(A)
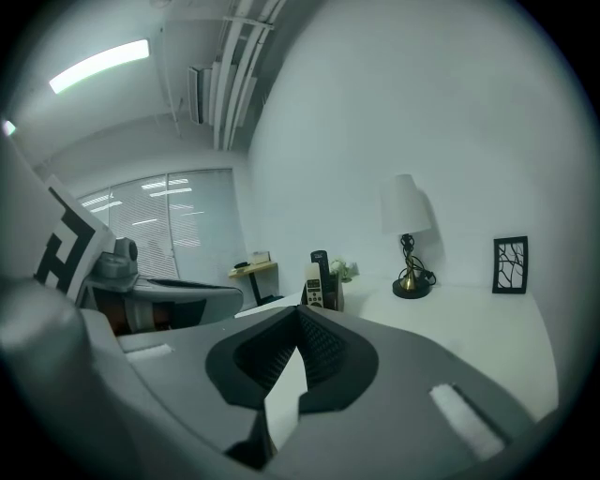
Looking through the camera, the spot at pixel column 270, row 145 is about 1.4 m away.
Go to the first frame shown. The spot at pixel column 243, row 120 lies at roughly 1.6 m from the camera.
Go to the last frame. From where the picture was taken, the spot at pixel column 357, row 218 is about 0.6 m away.
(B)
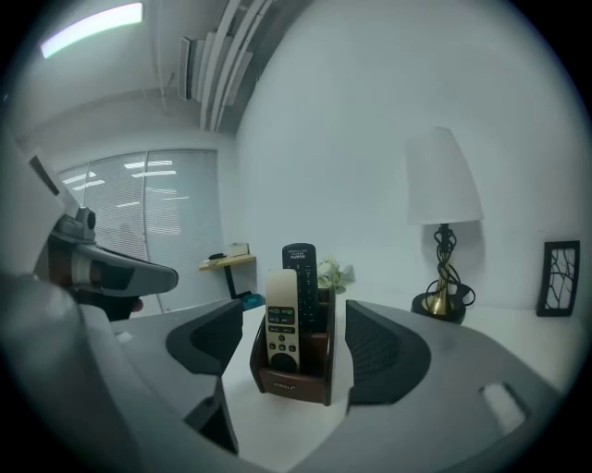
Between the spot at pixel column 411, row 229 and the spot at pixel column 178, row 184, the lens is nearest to the spot at pixel column 411, row 229.
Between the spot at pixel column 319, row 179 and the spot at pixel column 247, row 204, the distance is 1.2 m.
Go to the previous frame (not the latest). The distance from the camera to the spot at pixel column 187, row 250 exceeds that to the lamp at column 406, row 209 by 1.4 m.
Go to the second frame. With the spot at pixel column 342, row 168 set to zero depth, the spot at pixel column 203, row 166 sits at 1.3 m.
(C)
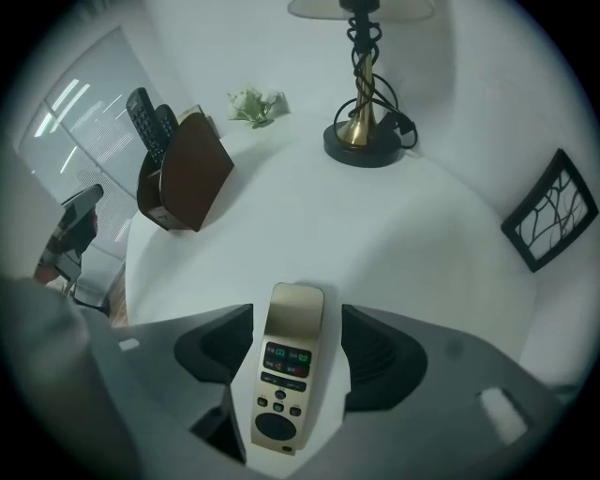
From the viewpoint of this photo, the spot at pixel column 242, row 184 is 0.2 m away.
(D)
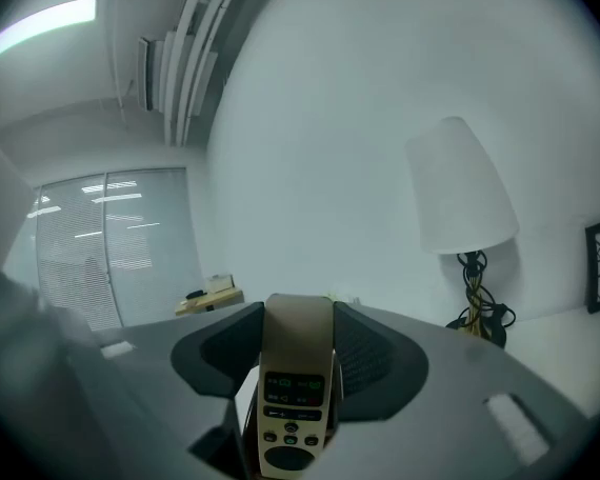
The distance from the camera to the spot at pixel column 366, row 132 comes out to 0.3 m.
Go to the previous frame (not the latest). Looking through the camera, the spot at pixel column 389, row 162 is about 0.2 m away.
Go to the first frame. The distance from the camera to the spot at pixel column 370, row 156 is 0.5 m.
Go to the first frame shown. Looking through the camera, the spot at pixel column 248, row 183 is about 2.3 m away.
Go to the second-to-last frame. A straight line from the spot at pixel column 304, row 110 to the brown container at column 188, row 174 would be 0.3 m long.
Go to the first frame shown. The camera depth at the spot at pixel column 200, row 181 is 1.9 m.
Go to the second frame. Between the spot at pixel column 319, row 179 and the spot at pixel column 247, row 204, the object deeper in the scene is the spot at pixel column 247, row 204.
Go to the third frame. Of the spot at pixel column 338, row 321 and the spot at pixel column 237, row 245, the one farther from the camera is the spot at pixel column 237, row 245.
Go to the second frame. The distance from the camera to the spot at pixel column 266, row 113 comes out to 0.9 m.
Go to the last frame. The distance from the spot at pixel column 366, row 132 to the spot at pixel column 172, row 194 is 2.2 m.
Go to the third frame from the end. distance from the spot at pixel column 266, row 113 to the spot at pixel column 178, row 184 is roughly 1.6 m
